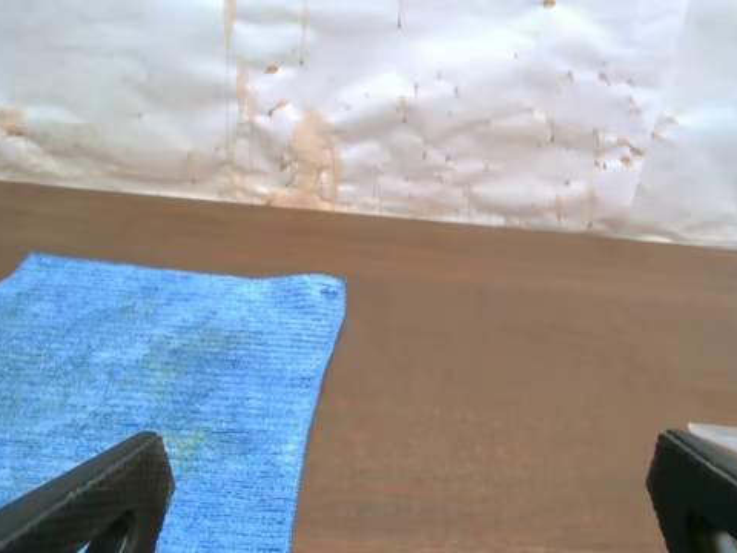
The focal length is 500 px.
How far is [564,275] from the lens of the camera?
1.690 feet

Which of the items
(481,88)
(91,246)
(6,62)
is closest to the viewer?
(91,246)

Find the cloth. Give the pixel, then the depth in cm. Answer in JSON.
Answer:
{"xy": [118, 383], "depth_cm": 34.5}

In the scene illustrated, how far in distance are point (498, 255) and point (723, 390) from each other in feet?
0.81

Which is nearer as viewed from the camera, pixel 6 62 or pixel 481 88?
pixel 481 88

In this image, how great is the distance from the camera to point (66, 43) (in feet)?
1.87

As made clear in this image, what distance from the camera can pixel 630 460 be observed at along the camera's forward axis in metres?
0.31

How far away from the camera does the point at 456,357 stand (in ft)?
1.28

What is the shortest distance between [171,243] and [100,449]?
0.889 ft

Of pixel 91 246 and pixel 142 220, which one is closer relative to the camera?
pixel 91 246

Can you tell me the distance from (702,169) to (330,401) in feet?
1.71

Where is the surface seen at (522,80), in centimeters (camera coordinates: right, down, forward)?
(17.0, -21.6, 53.8)

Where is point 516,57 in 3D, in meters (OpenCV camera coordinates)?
(0.161, -0.237, 0.529)

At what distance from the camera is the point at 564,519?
272 millimetres

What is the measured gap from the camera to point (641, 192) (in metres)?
0.58

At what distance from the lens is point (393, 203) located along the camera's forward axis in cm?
61.7

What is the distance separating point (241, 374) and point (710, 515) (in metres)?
0.32

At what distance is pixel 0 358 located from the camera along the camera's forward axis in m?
0.36
